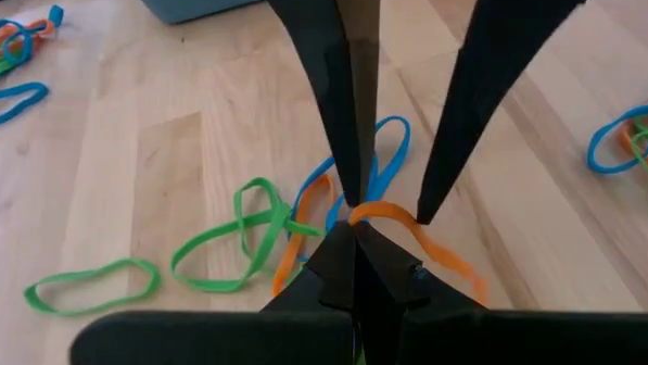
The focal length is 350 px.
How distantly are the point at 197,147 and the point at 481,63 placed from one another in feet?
0.648

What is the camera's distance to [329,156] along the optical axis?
0.211 m

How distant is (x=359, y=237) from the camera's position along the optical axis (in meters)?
0.092

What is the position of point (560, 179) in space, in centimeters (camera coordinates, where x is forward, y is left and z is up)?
(17.9, -12.0, 0.1)

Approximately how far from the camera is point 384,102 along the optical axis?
0.738 feet

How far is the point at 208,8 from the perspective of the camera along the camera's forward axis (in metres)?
0.299

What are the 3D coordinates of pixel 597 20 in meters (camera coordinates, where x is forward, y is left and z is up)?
(0.227, -0.176, 0.105)

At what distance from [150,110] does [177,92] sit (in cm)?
2.4

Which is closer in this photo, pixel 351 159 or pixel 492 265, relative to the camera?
pixel 351 159

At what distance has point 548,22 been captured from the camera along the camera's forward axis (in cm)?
7.0

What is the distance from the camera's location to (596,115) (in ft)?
0.633

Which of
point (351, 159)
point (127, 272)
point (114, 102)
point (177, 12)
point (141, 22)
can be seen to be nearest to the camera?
point (351, 159)

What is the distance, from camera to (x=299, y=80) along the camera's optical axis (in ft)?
0.816

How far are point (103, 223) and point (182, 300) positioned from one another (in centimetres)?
8.2

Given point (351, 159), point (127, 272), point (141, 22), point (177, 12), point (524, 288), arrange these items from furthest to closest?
point (141, 22) → point (177, 12) → point (127, 272) → point (524, 288) → point (351, 159)

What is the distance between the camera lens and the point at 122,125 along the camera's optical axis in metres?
0.260

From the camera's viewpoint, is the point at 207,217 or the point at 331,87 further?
the point at 207,217

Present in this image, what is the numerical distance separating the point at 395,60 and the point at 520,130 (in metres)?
0.093

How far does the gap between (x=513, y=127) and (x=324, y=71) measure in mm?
150

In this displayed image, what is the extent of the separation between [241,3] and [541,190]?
0.887 ft

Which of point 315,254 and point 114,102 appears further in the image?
point 114,102

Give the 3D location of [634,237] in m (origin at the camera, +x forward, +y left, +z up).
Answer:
(0.159, -0.141, -0.025)

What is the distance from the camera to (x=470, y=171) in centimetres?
19.0
